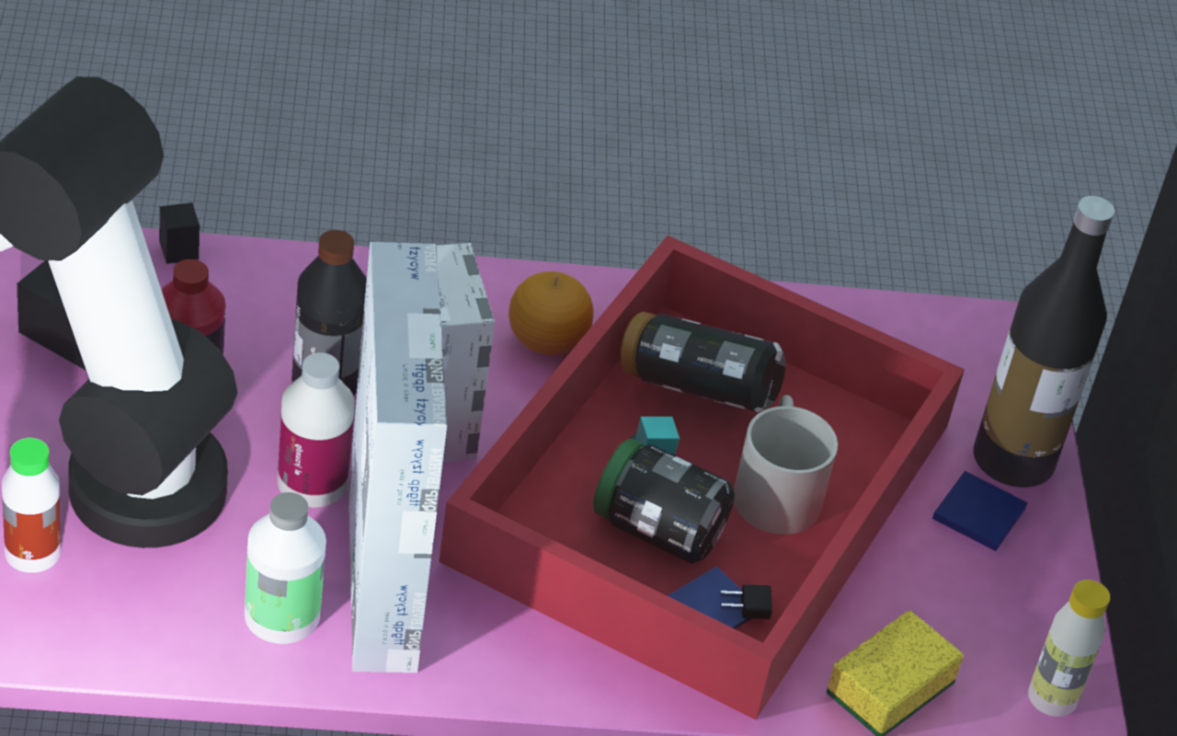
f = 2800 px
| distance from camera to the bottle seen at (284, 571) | 2.21 m |
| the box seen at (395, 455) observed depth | 2.08 m |
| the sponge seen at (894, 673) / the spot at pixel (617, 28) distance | 1.82 m |
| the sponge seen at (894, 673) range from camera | 2.28 m |
